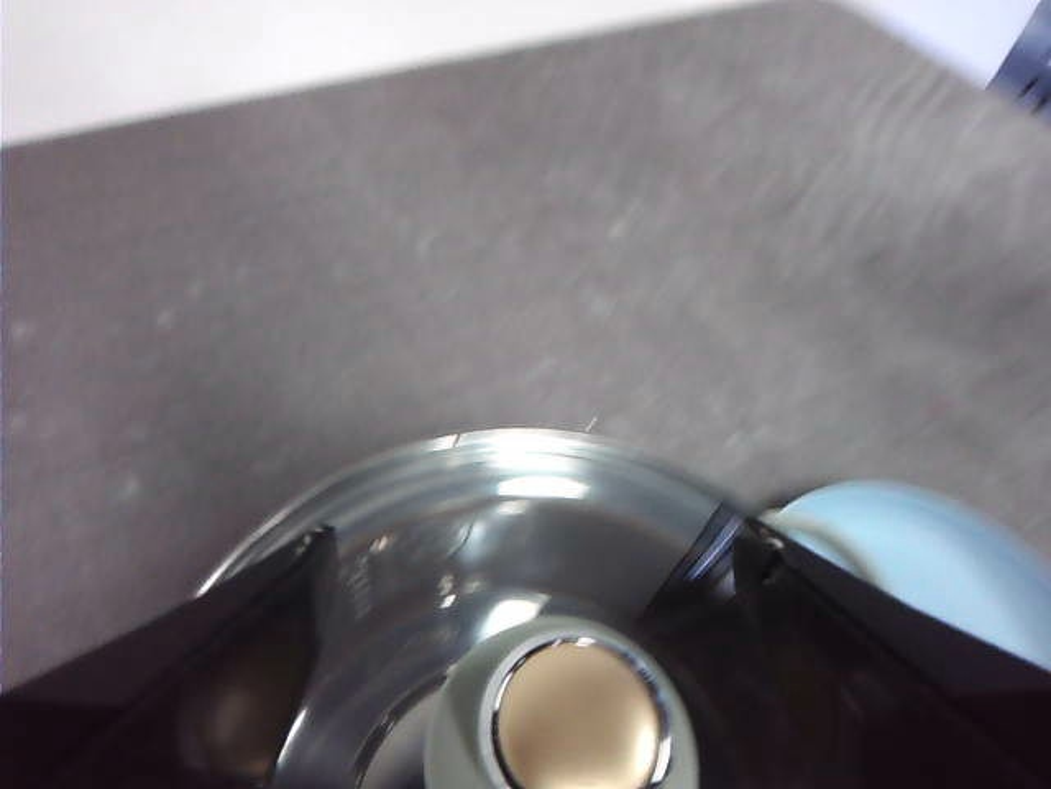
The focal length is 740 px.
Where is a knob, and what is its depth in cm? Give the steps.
Position in the image: (575, 724)
Opposite edges: (496, 713), (659, 713)
Size in pixels = 659 - 496 = 163 px
Real size ~ 3.8 cm
Depth = focal length * real size / size in pixels = 740 * 3.8 / 163 = 17.3 cm
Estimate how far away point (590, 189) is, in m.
0.615
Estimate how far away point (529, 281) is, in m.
0.542
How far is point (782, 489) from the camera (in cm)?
46.1
